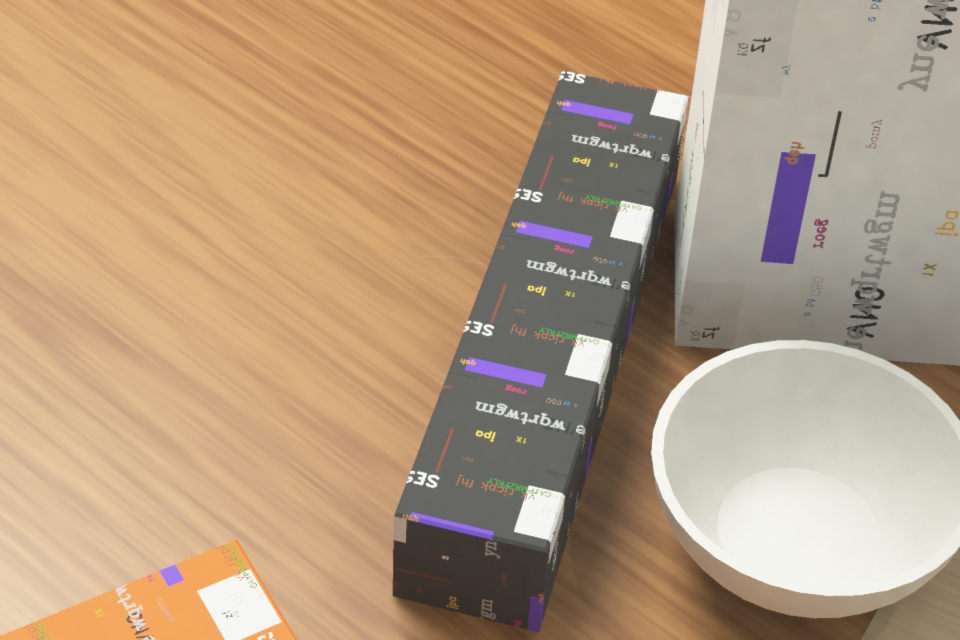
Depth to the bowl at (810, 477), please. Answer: The camera depth at the bowl at (810, 477) is 60 centimeters.
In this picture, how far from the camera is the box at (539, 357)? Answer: Relative to the camera, the box at (539, 357) sits at a depth of 58 centimeters.
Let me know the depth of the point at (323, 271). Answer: The camera sees the point at (323, 271) at a depth of 65 centimeters.
